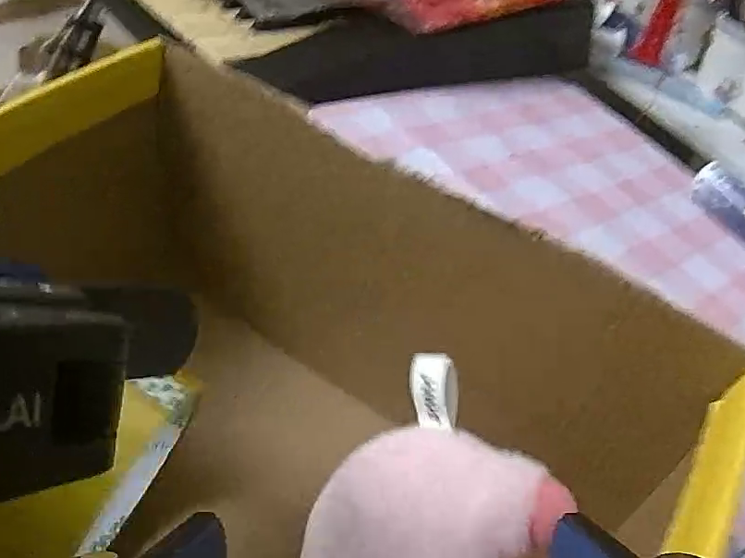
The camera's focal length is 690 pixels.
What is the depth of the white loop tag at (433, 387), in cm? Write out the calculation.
Actual size ~ 2.2 cm
Edge pixels: (433, 353), (433, 428)
Size in pixels = 428 - 353 = 75 px
Distance from the camera = focal length * actual size / size in pixels = 690 * 2.2 / 75 = 20.2 cm
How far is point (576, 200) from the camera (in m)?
0.431
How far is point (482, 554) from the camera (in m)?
0.173
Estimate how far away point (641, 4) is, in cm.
63.3
